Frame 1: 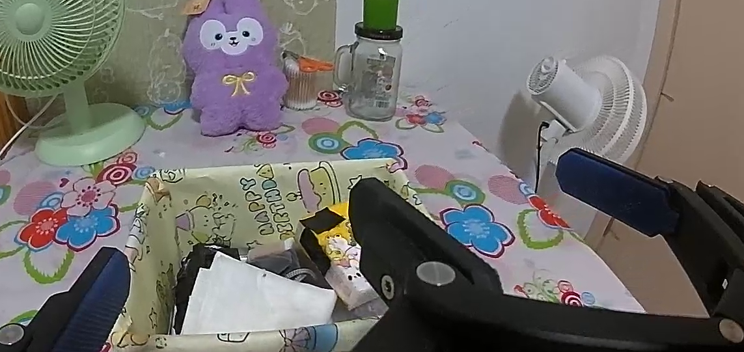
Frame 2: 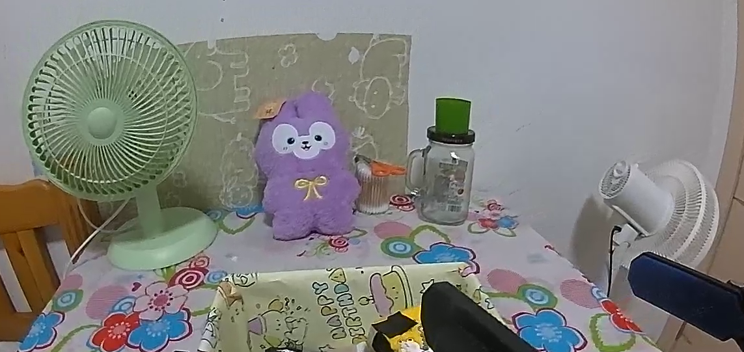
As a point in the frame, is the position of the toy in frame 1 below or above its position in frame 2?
Above
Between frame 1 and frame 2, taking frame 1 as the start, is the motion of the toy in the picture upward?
No
